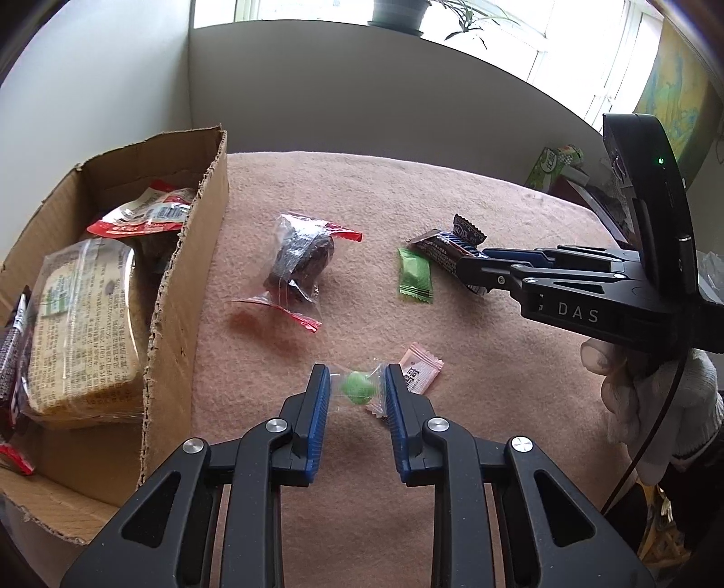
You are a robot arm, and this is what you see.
Q1. How much further from the camera does point (247, 187) appear to be than point (555, 262)?
A1. about 68 millimeters

Q2. Is point (388, 485) nearer to the camera than point (423, 333), or the other way round?
A2. point (388, 485)

Q3. Please compute the straight-line distance between point (555, 262) and point (222, 365).
A3. about 218 millimeters

Q4. Judging from the image, how far is point (237, 95) from point (247, 187)?
A4. about 521 millimeters

Q5. How far back is point (237, 95) relative to point (377, 348), as seen by the camera?
A5. about 344 millimeters

Q6. If I'm looking through this camera, how far away is point (222, 365)?
A6. about 130 millimeters

Q7. I want to know how far point (423, 333) is from point (388, 485).
A7. about 91 millimeters

